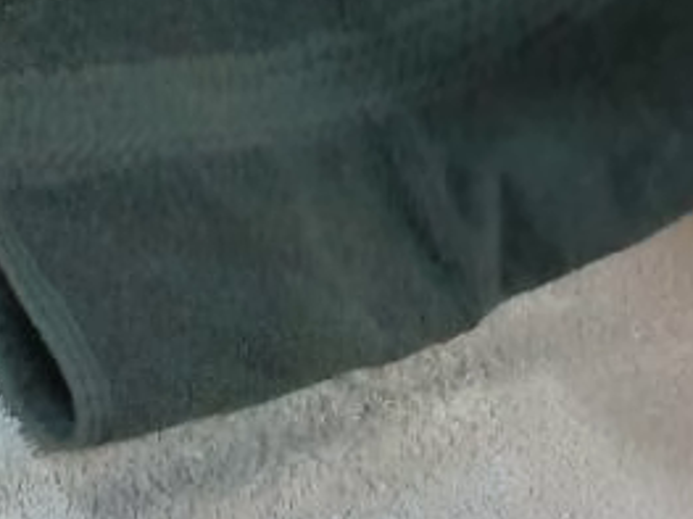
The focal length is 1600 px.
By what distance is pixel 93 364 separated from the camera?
1.234 feet

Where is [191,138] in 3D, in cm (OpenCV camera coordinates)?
(-4.0, -3.1, 41.8)

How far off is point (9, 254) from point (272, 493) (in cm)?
9.2

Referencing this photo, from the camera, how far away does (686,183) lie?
1.401 feet

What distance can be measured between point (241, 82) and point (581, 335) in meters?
0.150

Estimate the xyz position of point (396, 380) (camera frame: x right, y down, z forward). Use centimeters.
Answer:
(1.4, 3.4, 45.1)

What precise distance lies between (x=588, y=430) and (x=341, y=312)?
0.371 feet

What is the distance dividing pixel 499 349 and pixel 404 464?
0.062m

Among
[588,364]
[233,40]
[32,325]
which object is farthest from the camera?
[588,364]

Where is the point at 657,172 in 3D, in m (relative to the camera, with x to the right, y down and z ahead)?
(0.082, -0.023, 0.430)

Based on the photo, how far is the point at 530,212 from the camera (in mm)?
448

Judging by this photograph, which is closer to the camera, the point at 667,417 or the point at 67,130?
the point at 67,130

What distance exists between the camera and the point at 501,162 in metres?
0.448

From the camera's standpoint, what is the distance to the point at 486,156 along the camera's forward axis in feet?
1.475

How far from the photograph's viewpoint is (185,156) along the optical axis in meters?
0.414

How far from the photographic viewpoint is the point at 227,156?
42.4 cm

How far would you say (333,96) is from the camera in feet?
1.476

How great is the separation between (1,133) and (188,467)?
9.1 cm

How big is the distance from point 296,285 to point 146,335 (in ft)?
0.173

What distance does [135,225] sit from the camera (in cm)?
39.6

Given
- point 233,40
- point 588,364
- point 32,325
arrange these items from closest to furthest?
1. point 32,325
2. point 233,40
3. point 588,364

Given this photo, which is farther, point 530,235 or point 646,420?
point 646,420
